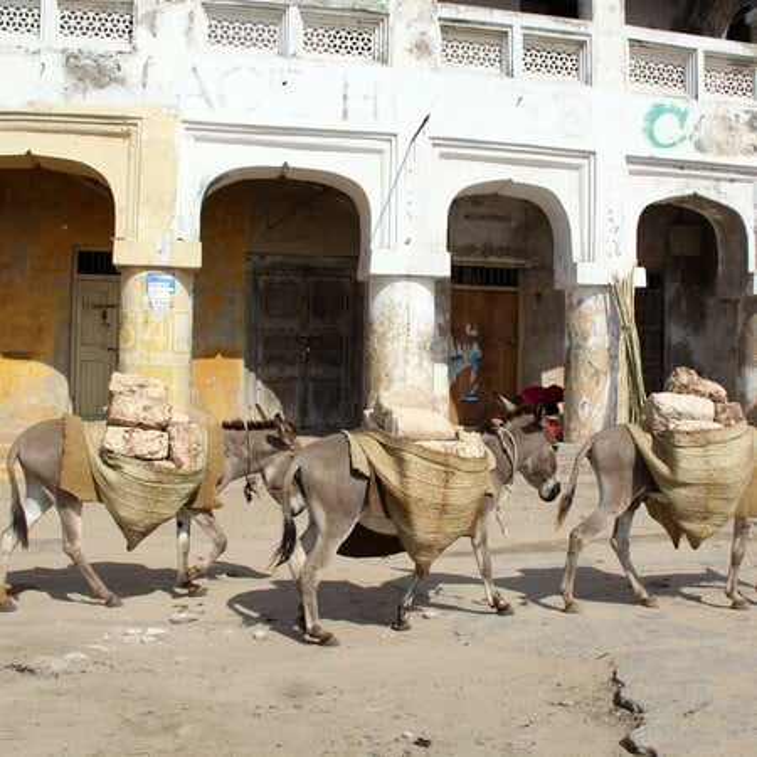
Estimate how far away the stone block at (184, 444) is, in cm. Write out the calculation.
Opposite edges: (188, 422), (188, 470)
True size ≈ 31.3 cm
Size in pixels = 470 - 422 = 48 px
Focal length ≈ 1020 px
Depth = focal length × true size / size in pixels = 1020 × 31.3 / 48 = 665.1 cm
